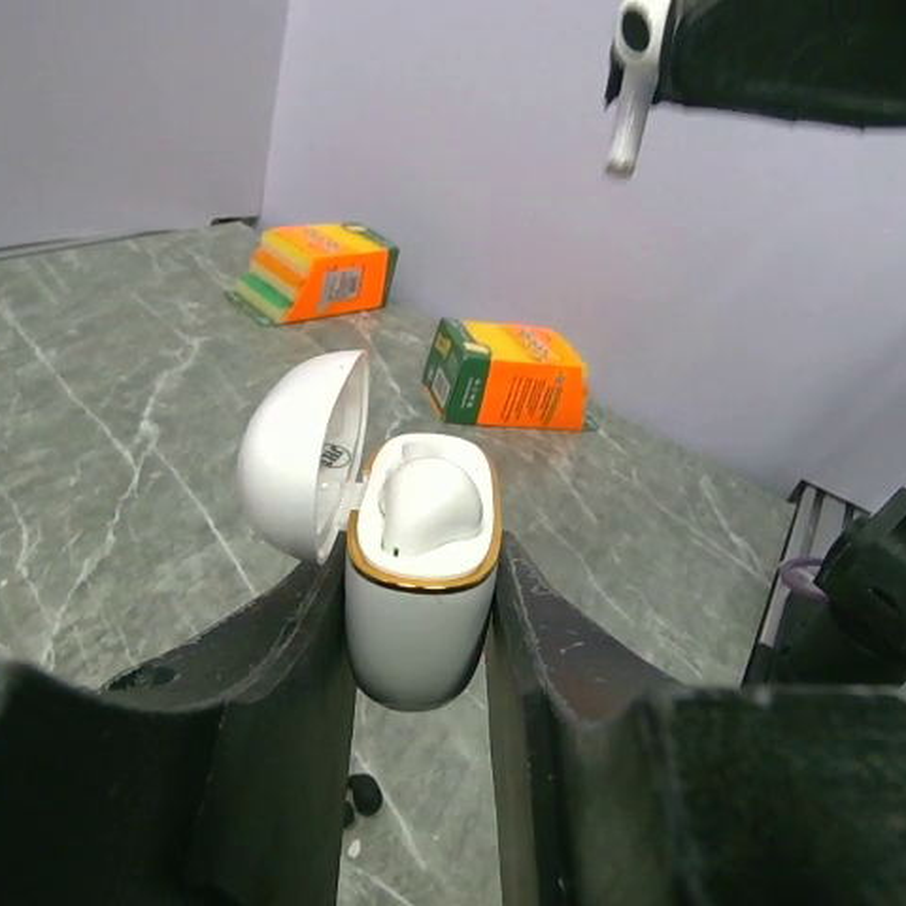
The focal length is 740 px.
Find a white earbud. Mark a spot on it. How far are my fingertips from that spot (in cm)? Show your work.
Where the fingertips would meet: pixel (428, 545), depth: about 14.9 cm
White earbud: pixel (429, 499), depth: about 10.7 cm
Forward = object depth - fingertip depth = 10.7 - 14.9 = -4.2 cm
Right of the fingertips: about 0.2 cm
Down from the fingertips: about -1.2 cm
Straight-line distance = sqrt(forward^2 + right^2 + down^2) = sqrt((-4.2)^2 + 0.2^2 + (-1.2)^2) = 4.4 cm
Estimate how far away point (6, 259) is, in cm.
66.7
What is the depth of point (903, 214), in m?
0.604
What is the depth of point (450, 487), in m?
0.108
